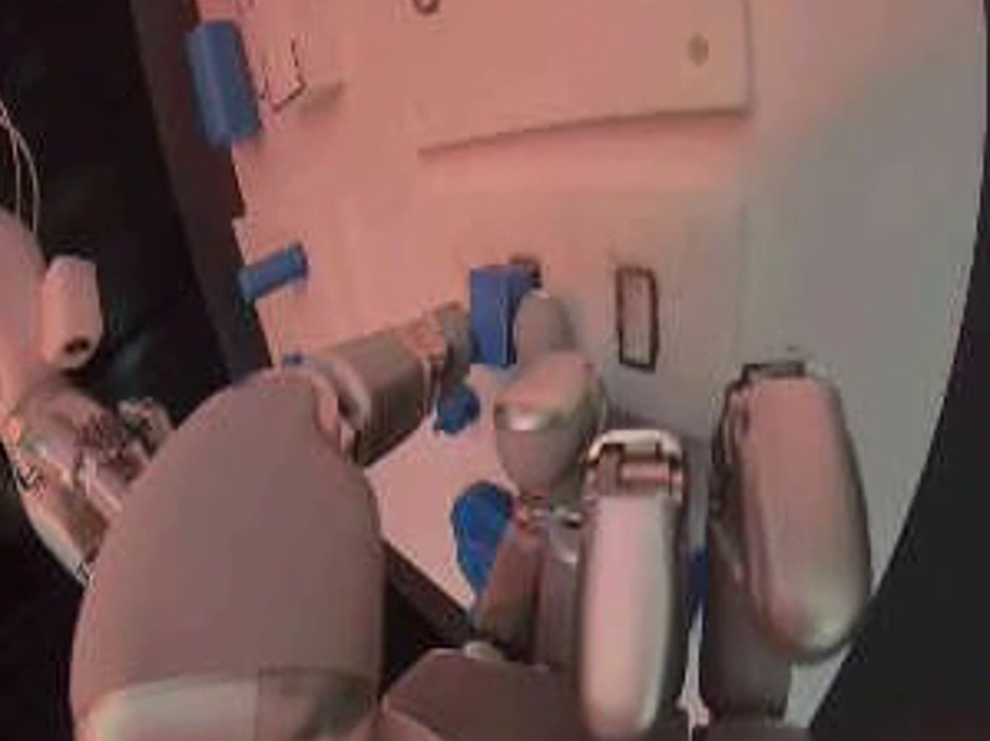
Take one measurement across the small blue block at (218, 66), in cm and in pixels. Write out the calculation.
Real size: about 5.7 cm
Opposite edges: (209, 25), (235, 141)
Apparent size = sqrt((235 - 209)^2 + (141 - 25)^2) = 119 px
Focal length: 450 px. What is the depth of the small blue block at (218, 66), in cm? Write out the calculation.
Distance = focal length * real size / apparent size = 450 * 5.7 / 119 = 21.6 cm
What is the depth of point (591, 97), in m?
0.093
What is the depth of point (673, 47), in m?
0.075
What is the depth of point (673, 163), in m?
0.088
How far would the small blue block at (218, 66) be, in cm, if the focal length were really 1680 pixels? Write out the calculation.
Distance = focal length * real size / apparent size = 1680 * 5.7 / 119 = 80.5 cm
